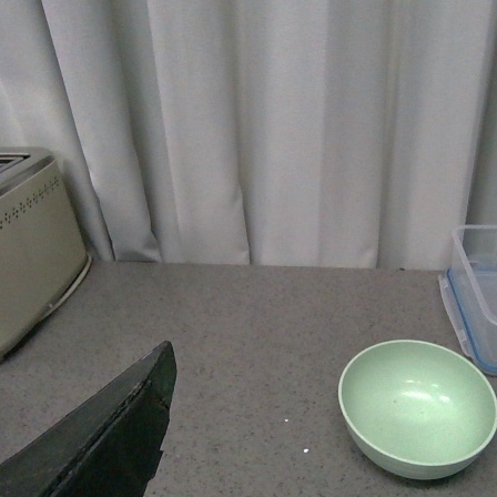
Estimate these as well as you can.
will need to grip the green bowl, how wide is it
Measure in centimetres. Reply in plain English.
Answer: Approximately 13.4cm.
